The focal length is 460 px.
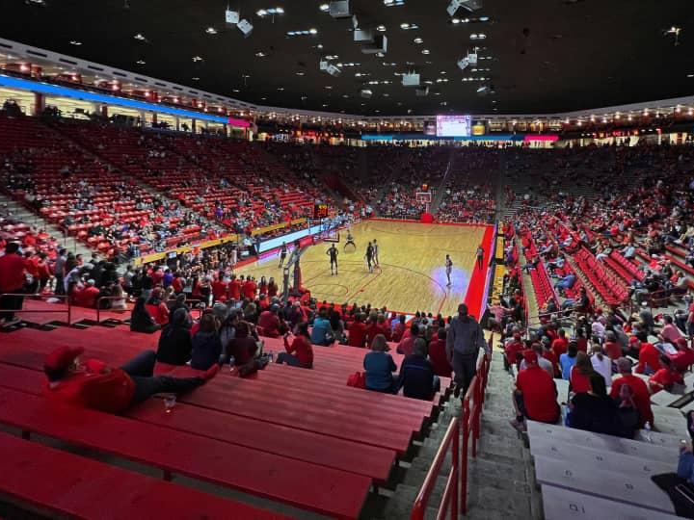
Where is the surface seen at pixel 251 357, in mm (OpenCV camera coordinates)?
(-1077, 1099, 5147)

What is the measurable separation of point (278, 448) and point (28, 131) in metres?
26.4

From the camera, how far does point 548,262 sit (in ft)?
61.8

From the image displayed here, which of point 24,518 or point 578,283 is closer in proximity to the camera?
point 24,518

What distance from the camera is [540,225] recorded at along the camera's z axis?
95.2 ft

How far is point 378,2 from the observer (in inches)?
537

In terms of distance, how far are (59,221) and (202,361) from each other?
15665 mm

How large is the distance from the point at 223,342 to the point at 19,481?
3110mm

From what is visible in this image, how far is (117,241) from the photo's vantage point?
57.9 ft

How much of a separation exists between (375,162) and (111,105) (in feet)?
87.8

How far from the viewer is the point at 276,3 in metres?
14.1

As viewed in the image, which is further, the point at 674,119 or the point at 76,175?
the point at 674,119

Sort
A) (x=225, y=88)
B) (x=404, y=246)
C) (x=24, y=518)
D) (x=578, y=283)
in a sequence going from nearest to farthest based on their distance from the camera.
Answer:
1. (x=24, y=518)
2. (x=578, y=283)
3. (x=404, y=246)
4. (x=225, y=88)

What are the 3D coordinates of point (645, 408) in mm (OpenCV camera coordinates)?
(2961, 1478, 4524)

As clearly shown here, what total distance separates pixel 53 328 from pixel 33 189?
15281 millimetres

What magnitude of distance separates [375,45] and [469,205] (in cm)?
2523

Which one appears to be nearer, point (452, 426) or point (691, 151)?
point (452, 426)

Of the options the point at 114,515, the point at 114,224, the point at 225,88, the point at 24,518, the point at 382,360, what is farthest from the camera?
the point at 225,88

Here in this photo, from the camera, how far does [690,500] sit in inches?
115

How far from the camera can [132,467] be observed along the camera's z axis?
9.82ft

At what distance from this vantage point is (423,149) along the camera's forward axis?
5070 centimetres

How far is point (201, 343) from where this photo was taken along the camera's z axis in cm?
474

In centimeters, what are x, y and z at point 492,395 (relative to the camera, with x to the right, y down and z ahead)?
(201, 188, 633)
